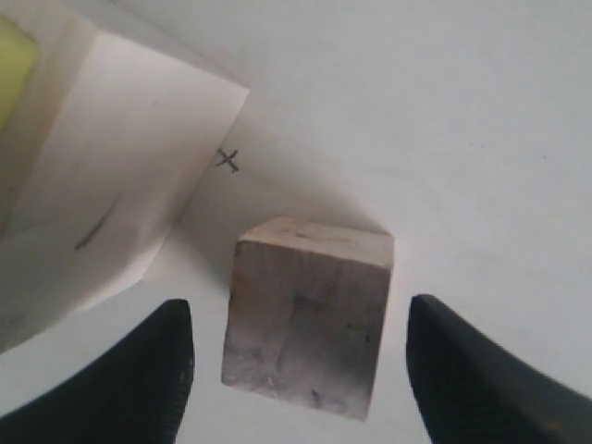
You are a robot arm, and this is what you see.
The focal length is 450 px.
Viewed through the wrist-mounted camera, the yellow cube at (19, 51) is displaced vertically from the gripper's boresight by 71 millimetres up.
With respect to the fingers, the yellow cube at (19, 51) is located on the left.
The sideways correction needed to align the end effector with the wooden cube at (309, 296) is 2 millimetres right.
